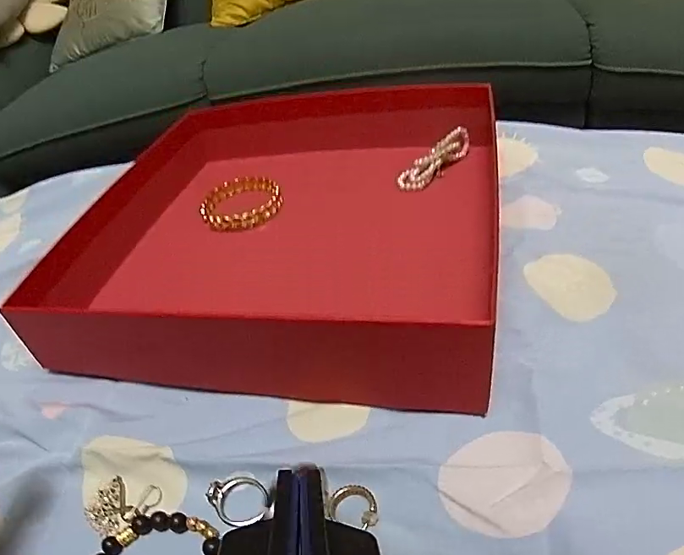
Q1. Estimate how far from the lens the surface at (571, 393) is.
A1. Around 190 mm.

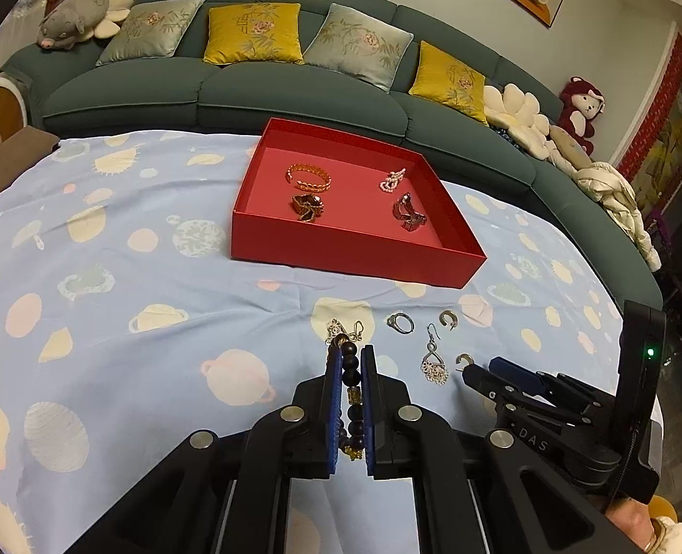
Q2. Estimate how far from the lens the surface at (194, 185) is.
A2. Around 294 mm.

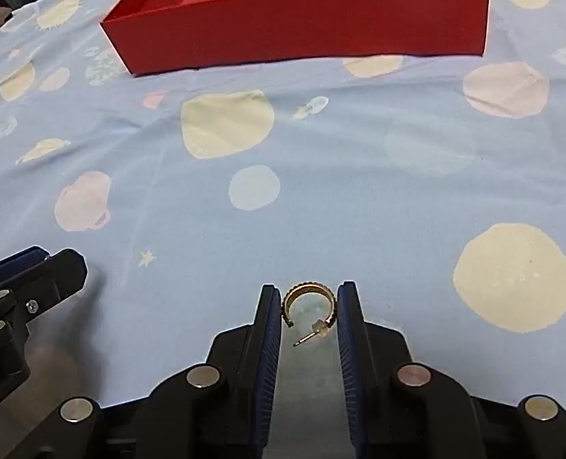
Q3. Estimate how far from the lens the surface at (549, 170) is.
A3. Around 157 mm.

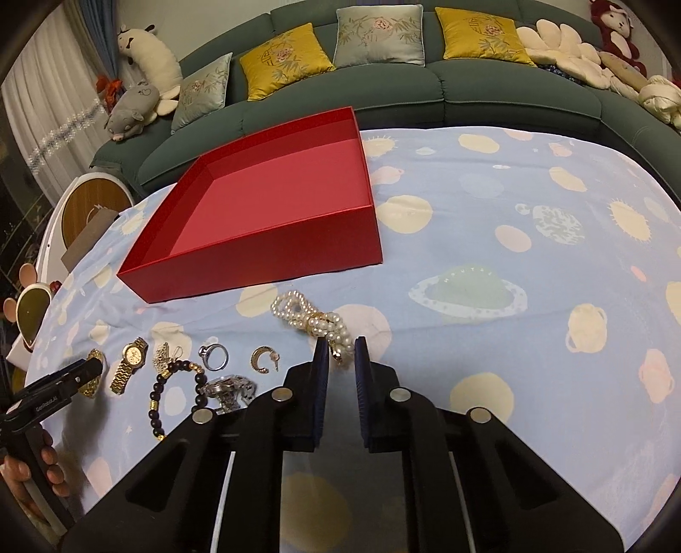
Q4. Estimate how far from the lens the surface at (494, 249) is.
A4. Around 161 mm.

